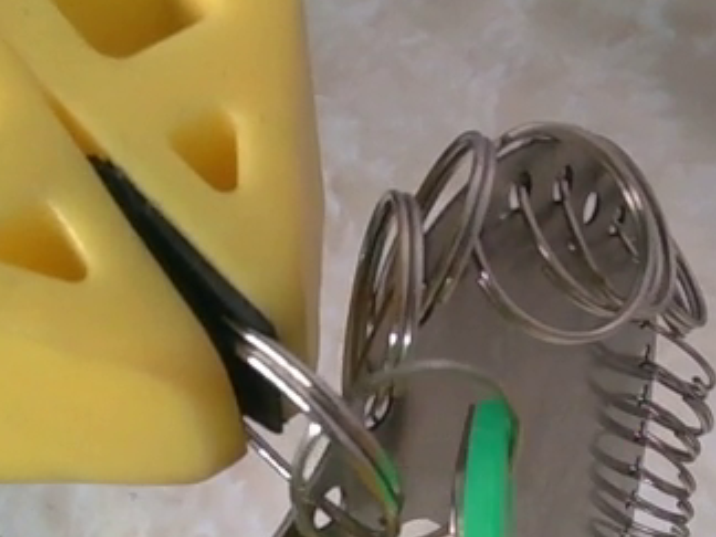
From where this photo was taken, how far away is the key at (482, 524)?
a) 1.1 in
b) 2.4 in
b
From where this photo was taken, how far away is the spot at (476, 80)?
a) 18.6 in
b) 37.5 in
a
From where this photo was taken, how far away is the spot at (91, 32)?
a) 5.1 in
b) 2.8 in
b
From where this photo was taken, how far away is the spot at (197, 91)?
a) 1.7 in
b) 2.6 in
b
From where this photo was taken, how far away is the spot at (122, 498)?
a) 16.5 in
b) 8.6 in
a
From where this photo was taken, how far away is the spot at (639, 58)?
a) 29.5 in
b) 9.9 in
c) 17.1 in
c
